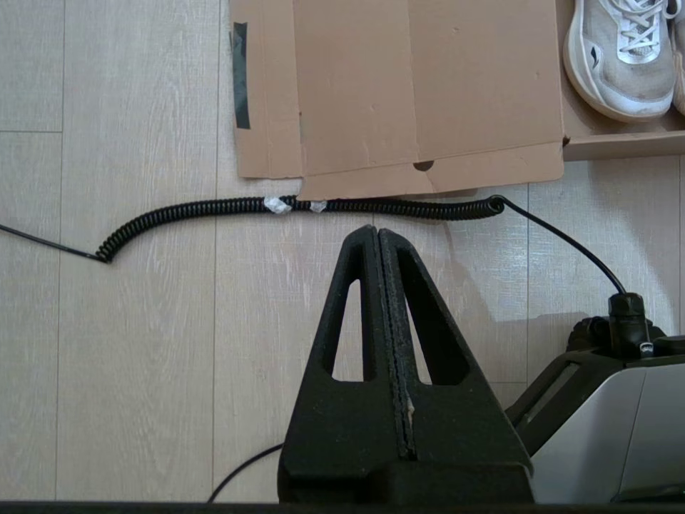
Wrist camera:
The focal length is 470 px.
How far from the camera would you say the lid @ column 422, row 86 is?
22.1 inches
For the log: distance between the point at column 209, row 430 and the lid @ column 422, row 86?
20.2 inches
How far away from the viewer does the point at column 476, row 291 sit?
24.1 inches
